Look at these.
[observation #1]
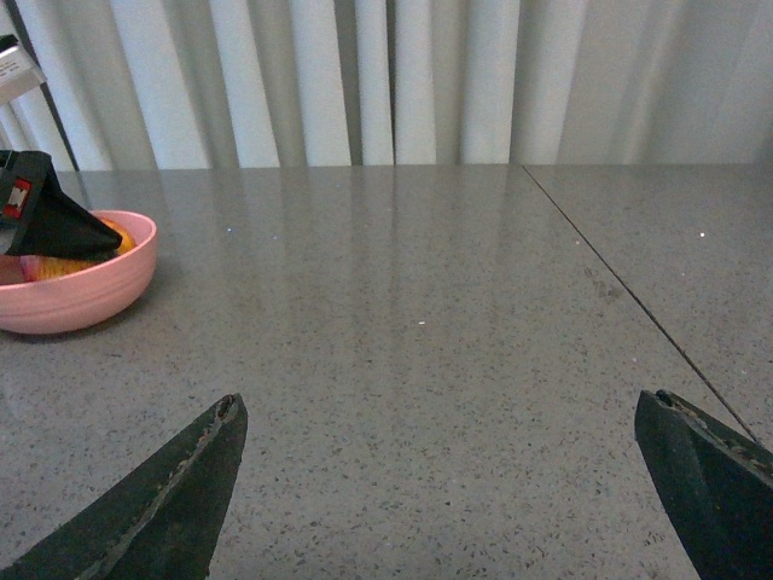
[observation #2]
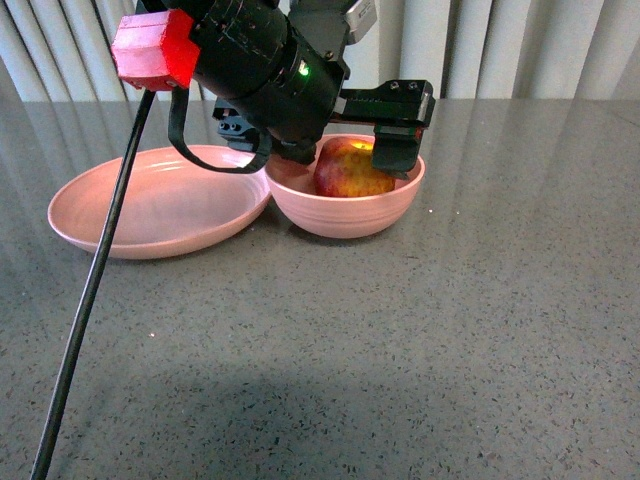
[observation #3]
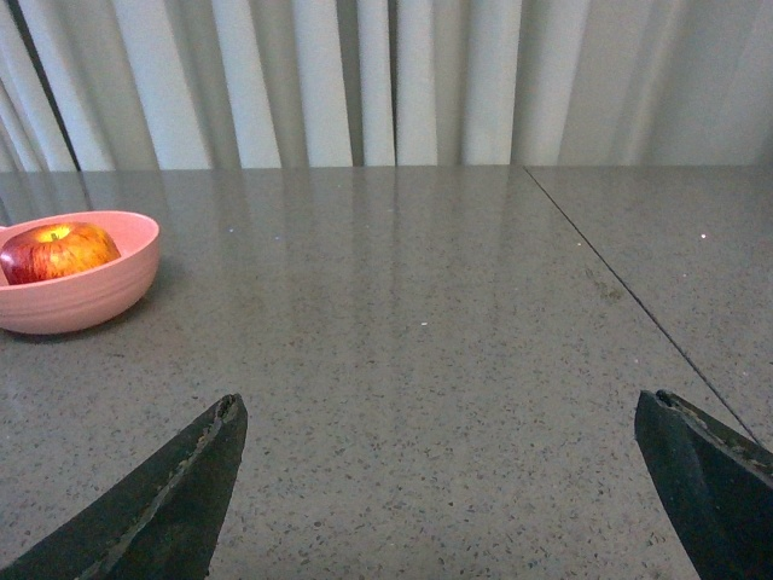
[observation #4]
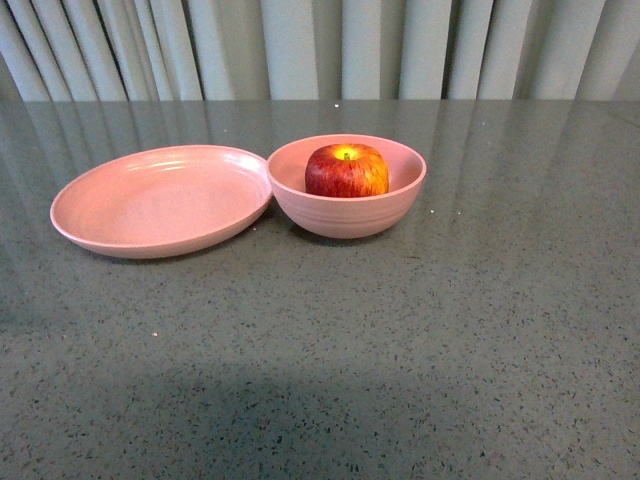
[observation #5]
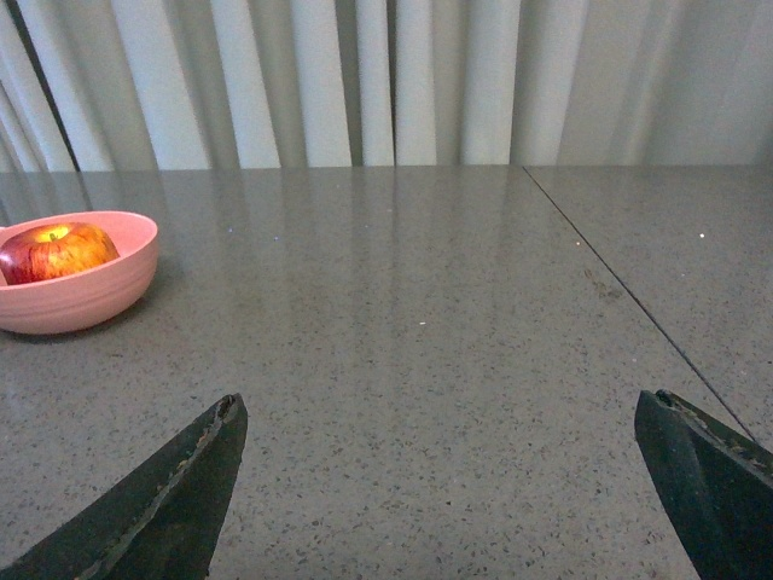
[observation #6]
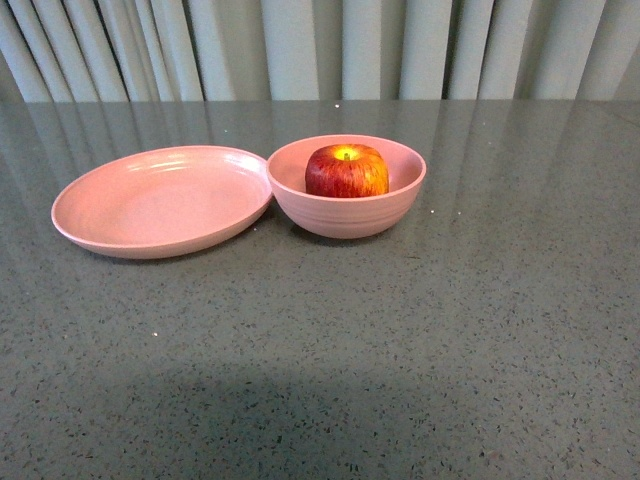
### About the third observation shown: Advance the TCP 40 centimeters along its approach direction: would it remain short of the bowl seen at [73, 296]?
no

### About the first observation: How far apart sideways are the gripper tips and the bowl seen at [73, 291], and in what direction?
20.5 centimeters left

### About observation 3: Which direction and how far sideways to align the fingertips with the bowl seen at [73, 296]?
20.6 centimeters left

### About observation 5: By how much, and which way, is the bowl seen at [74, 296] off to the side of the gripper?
20.6 centimeters left

